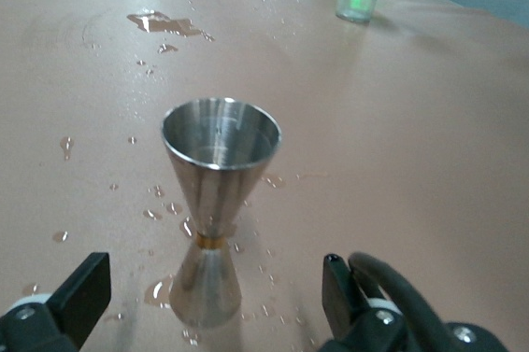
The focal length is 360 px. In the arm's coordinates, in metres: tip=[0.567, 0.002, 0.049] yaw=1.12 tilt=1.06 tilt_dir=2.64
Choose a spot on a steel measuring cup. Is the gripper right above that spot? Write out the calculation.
Steel measuring cup: pixel (215, 204)
Going straight down, the gripper lands at: (216, 273)
Error right in the picture ≈ -0.003 m
Error up in the picture ≈ 0.003 m
Picture right, in the arm's axes = (cos(yaw), sin(yaw)) = (cos(1.12), sin(1.12)) = (0.436, 0.900)
Picture up, in the arm's axes = (-sin(yaw), cos(yaw)) = (-0.900, 0.436)
Move = error right · picture right + error up · picture up = -0.003 · (0.436, 0.900) + 0.003 · (-0.900, 0.436) = (-0.004, -0.001) m
Goal = tip + move = (0.567, 0.002) + (-0.004, -0.001) = (0.563, 0.001) m
Distance to move = √((-0.004)² + (-0.001)²) = 0.004 m
Lined up (within 0.02 m)? 0.004 < 0.02, so yes
